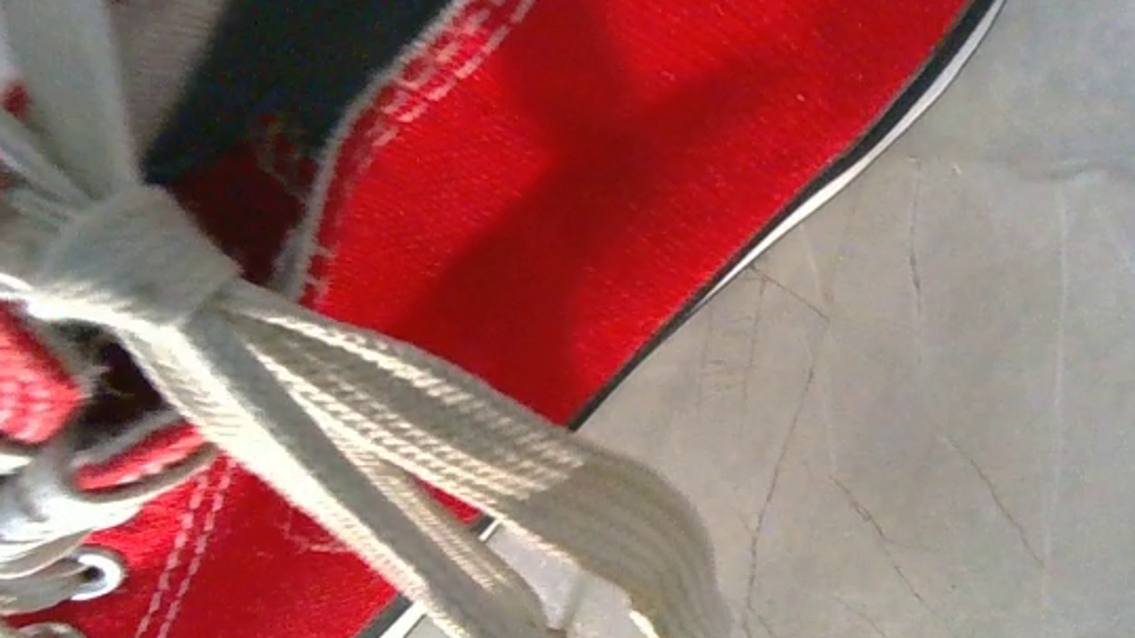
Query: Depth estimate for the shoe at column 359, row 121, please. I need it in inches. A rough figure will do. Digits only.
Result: 3
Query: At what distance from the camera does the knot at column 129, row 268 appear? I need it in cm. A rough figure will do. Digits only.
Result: 6
